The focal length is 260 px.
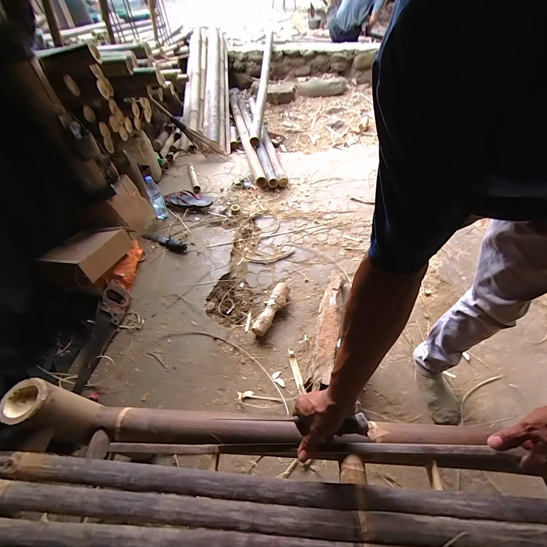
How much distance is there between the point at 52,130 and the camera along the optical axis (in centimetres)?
96.4

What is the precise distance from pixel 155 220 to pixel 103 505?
1347 millimetres

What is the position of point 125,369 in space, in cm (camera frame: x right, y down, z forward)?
(-53.9, 34.7, 95.3)

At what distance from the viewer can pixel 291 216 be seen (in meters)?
1.530

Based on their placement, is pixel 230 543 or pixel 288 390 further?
pixel 288 390

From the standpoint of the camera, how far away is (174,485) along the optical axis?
1.324 feet

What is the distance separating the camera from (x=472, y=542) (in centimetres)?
39.2

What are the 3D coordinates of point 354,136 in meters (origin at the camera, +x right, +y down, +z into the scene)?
(0.693, -1.173, 2.252)

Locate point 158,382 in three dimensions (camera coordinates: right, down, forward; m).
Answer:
(-0.406, 0.382, 0.924)

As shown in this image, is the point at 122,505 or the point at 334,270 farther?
the point at 334,270

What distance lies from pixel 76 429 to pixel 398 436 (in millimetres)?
641

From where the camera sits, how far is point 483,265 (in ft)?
2.060

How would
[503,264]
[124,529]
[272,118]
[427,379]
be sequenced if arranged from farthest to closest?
[272,118]
[427,379]
[503,264]
[124,529]

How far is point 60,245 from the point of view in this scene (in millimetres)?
1143

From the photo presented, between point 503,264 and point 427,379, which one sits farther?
point 427,379

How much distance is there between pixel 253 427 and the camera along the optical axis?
0.538 metres

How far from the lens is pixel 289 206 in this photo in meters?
1.598

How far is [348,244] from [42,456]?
129.8 centimetres

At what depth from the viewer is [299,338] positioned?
1.039 meters

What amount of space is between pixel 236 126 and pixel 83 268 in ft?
5.959

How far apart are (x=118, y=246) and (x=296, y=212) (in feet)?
3.095

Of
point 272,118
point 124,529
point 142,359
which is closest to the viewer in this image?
point 124,529

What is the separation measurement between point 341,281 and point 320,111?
81.12 inches
